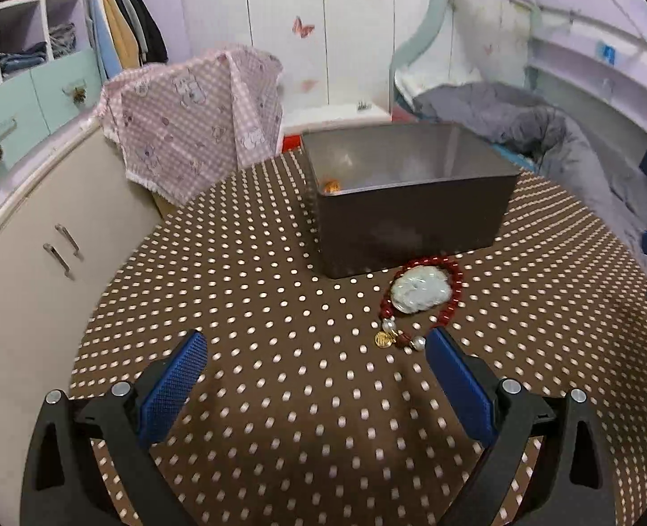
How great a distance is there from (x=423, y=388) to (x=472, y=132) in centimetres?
19.9

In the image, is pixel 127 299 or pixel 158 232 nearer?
pixel 127 299

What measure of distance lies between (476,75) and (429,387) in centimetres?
198.5

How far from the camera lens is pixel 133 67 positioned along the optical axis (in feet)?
2.267

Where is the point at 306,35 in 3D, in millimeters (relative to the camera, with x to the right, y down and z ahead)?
(-84, -1202, 1098)

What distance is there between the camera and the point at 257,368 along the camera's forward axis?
0.147 meters

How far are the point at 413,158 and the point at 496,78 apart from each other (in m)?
1.936

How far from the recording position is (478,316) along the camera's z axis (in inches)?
6.22

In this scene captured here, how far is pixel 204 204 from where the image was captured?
25.9cm

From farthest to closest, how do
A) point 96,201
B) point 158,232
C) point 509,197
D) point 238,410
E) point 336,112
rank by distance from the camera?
point 336,112
point 96,201
point 158,232
point 509,197
point 238,410

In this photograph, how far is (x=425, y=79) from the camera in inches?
49.74

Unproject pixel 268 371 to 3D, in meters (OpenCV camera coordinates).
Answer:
(-0.031, 0.061, 0.146)

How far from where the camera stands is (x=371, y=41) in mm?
1159

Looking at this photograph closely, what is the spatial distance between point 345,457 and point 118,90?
1078 mm

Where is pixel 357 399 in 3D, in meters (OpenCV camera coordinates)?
(0.018, 0.072, 0.133)

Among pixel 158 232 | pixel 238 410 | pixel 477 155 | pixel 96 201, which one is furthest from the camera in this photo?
pixel 96 201

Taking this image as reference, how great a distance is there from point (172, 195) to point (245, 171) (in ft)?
2.497

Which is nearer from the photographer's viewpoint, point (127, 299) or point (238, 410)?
point (238, 410)

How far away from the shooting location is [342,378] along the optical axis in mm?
141

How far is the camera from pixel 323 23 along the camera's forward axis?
3.459 ft

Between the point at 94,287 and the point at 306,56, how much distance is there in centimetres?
144.9

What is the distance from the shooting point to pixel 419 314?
164mm
